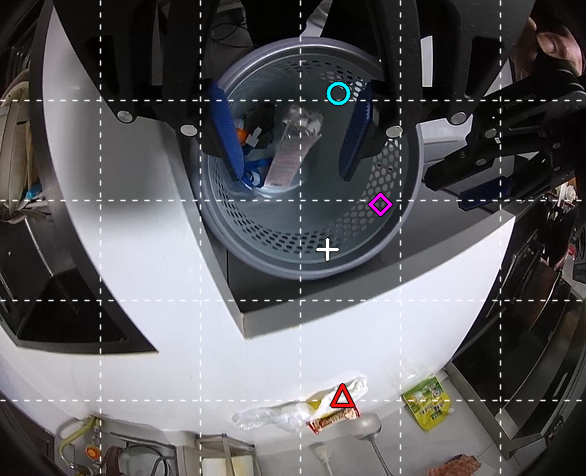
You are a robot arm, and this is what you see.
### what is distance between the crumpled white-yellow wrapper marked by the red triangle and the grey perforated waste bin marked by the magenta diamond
12.2in

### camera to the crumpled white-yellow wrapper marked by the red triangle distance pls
11.2in

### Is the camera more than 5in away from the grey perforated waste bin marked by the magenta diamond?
yes

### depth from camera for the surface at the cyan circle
11.1in

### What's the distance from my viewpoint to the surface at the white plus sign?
11.6in

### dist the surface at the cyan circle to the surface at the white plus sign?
8.9in

